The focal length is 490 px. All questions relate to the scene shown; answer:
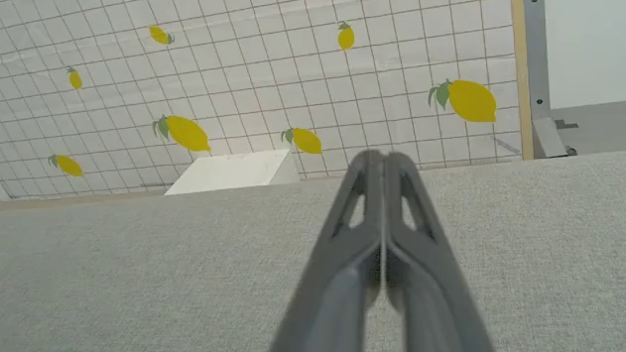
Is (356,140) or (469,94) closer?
(469,94)

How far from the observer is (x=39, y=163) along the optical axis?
1235 mm

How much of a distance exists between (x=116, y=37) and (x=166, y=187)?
36.0cm

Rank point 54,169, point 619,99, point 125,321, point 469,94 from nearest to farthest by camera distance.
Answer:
1. point 125,321
2. point 469,94
3. point 619,99
4. point 54,169

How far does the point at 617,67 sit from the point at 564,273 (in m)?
0.850

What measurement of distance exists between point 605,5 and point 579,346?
87.1 cm

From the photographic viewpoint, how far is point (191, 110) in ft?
3.377

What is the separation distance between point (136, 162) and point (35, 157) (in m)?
0.275

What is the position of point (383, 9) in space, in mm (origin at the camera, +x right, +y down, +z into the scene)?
(121, -283, 802)

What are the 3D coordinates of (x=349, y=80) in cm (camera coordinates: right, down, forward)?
(7.0, -17.6, 89.4)

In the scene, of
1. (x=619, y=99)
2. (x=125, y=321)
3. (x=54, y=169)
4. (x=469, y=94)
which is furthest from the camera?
(x=54, y=169)

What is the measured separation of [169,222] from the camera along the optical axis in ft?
1.441

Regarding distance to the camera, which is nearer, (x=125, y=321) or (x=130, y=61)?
(x=125, y=321)

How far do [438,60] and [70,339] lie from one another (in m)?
0.685

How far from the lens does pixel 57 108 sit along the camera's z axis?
112.3 centimetres

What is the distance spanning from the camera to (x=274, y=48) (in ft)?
2.952

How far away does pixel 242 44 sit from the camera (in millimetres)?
914

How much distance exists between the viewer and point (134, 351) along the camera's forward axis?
1.002ft

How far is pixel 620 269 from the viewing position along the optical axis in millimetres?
258

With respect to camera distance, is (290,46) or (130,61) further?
(130,61)

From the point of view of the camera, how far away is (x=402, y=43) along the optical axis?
82.6cm

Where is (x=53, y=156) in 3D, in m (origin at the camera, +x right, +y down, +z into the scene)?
(-0.604, -0.050, 1.210)

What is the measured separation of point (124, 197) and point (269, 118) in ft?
1.497
